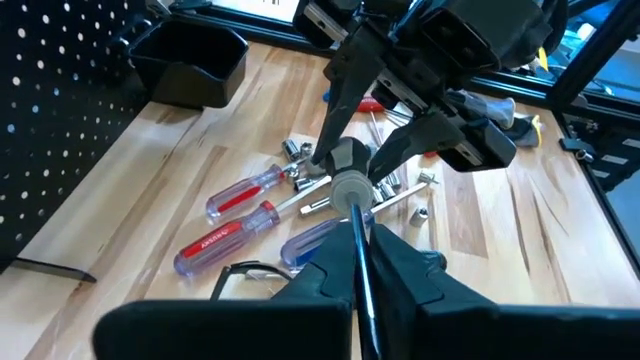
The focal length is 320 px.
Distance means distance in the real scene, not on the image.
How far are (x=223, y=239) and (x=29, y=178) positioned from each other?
6.81 inches

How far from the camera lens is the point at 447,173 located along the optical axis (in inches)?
17.71

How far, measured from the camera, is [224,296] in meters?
0.297

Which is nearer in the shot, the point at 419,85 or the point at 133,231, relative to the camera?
the point at 419,85

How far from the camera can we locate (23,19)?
0.810 ft

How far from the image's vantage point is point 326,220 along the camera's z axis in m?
0.367

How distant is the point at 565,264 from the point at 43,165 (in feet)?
1.834

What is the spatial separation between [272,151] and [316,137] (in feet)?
0.227

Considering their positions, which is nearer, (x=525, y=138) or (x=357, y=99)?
(x=357, y=99)

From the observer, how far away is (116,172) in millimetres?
368

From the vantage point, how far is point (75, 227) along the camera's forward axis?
1.043 feet

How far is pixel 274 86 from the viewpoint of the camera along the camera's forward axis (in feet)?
1.725

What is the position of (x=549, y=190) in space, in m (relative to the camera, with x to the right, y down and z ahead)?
(0.324, 0.010, 0.458)

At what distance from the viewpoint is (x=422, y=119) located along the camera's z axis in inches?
8.67

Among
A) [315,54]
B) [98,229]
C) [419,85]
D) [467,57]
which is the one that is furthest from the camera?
[315,54]

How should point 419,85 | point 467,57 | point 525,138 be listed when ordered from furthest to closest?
point 525,138 → point 419,85 → point 467,57

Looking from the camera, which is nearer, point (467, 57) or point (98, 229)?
point (467, 57)

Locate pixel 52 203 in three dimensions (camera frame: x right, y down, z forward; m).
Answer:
(-0.262, 0.019, 0.310)

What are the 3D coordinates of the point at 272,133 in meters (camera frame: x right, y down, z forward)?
(-0.070, -0.069, 0.451)

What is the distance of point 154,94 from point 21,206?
18.0 centimetres

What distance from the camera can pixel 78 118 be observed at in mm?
322

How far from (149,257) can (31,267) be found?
0.096 meters
